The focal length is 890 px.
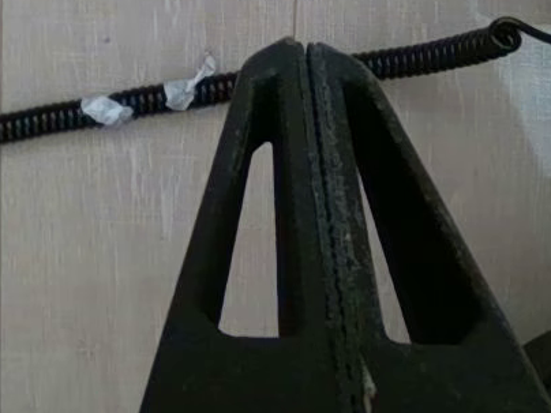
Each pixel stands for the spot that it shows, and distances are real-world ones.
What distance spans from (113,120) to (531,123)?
0.986ft

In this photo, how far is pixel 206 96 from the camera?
0.62 metres

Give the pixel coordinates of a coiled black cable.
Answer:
(117,108)

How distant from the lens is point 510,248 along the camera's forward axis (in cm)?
67.2

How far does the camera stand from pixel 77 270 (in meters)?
0.66

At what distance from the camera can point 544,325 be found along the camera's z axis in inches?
26.97

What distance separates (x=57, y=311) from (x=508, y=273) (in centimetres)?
33.2

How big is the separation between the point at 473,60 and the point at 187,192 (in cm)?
22.1

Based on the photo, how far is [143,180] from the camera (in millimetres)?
643

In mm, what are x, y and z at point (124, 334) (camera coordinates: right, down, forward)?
(-114, 94, 668)

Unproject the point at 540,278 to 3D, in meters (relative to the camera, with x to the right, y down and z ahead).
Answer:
(0.194, 0.052, 0.679)

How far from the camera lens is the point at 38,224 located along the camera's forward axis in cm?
64.4

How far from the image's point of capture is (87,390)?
67.5 centimetres

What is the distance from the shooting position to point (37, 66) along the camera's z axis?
62.0 centimetres

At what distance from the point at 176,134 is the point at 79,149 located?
70mm
